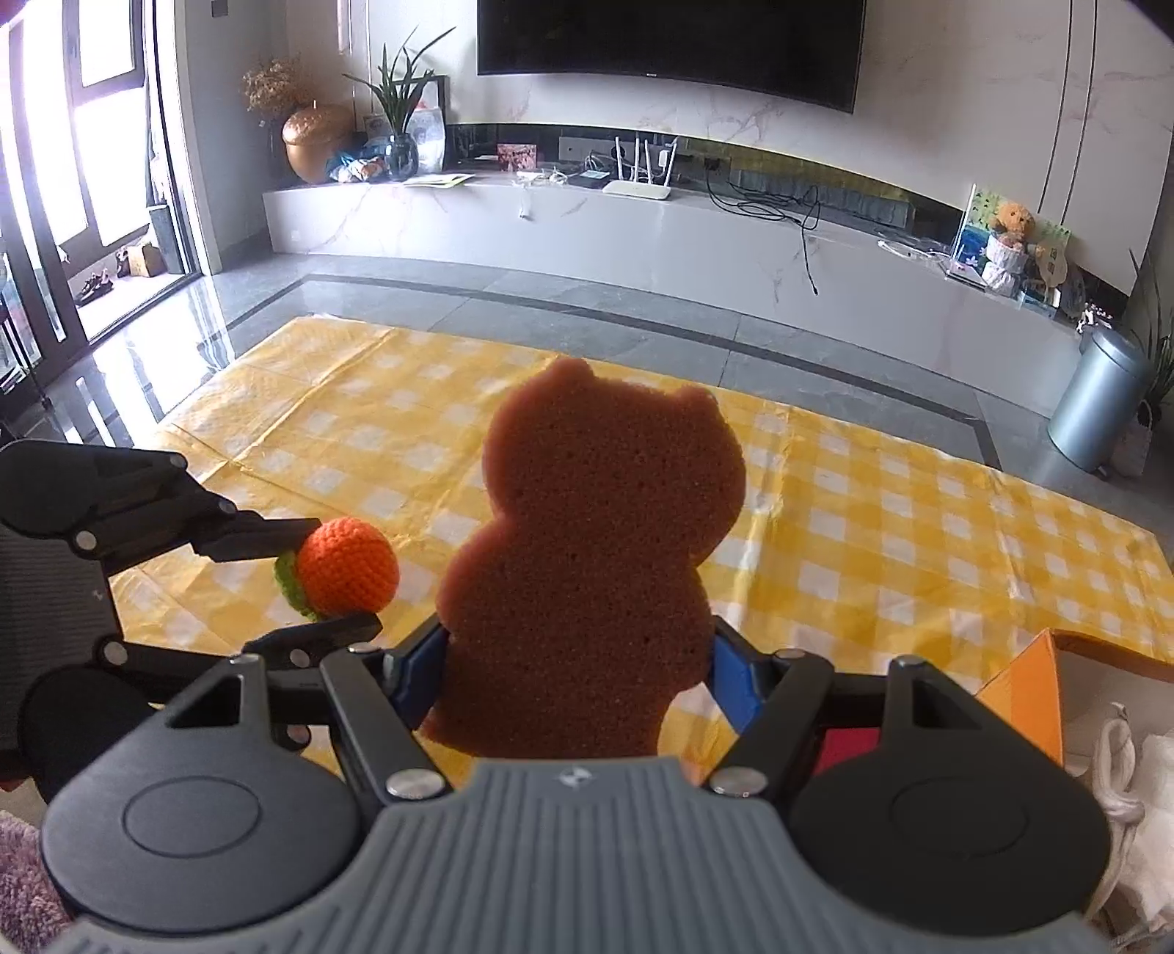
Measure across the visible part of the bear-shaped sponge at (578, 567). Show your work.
True span ≈ 5.3 cm
Opposite edges: (465, 544), (705, 594)
Span in pixels = √((705 − 465)² + (594 − 544)²) = 245 px
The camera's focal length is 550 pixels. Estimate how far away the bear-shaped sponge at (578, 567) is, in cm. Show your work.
Distance = focal length × true span / span in pixels = 550 × 5.3 / 245 = 11.9 cm
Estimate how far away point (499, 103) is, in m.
1.605
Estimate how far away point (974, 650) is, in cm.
29.9
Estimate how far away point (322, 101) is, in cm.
169.6
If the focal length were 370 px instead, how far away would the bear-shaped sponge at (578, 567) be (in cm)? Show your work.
Distance = focal length × true span / span in pixels = 370 × 5.3 / 245 = 8.0 cm
